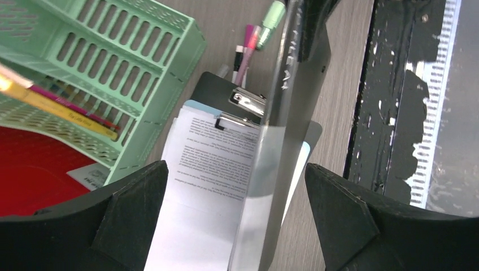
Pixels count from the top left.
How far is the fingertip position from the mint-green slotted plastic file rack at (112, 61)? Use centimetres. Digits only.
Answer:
40.5
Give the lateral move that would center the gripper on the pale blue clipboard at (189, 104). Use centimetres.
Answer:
left 7.8
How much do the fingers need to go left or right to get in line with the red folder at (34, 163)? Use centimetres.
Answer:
left 28.3
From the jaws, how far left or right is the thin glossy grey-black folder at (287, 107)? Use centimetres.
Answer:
right 3.0
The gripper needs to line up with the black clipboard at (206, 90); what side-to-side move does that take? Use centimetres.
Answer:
left 5.1
